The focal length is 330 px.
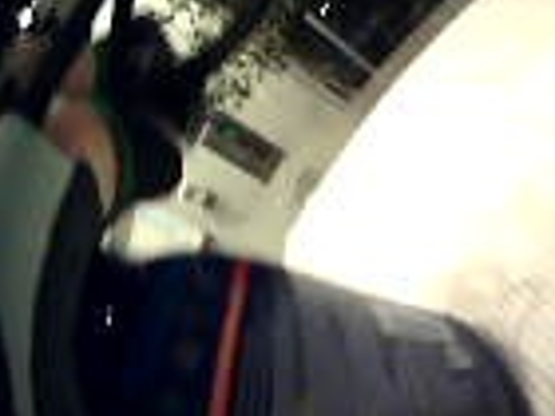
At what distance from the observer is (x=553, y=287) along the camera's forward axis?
10.1cm

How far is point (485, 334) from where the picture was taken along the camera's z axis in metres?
0.13

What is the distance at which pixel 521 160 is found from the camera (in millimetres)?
157

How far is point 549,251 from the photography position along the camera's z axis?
11.1 centimetres

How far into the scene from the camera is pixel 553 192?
0.403ft

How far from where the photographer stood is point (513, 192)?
152mm

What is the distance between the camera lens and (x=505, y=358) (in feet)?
0.36

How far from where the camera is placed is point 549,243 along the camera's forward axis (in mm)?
113
